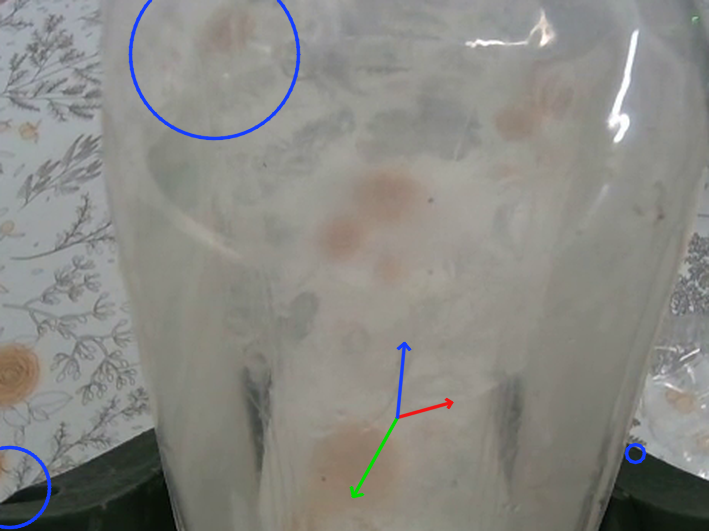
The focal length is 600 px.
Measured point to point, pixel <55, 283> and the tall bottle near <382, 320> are 0.23 m apart.
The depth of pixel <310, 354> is 0.30 m.
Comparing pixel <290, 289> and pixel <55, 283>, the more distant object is pixel <55, 283>.
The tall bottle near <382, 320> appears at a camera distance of 0.29 m.
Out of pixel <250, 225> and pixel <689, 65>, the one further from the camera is pixel <689, 65>.
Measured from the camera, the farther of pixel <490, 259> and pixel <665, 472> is pixel <490, 259>.
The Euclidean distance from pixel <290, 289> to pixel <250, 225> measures 0.04 m.
